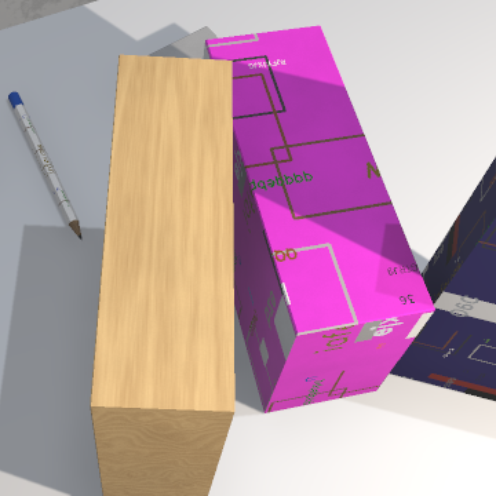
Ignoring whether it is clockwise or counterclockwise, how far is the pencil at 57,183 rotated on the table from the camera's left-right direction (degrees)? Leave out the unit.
62

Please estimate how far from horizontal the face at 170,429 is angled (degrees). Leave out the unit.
90

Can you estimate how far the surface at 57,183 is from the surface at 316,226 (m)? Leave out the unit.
0.22

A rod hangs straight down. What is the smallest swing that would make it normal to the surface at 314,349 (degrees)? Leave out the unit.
90

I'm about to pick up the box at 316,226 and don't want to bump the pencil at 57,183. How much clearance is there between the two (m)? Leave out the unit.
0.09

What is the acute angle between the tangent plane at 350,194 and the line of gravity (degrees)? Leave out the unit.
90

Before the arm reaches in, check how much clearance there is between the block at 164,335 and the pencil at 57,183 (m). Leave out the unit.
0.03

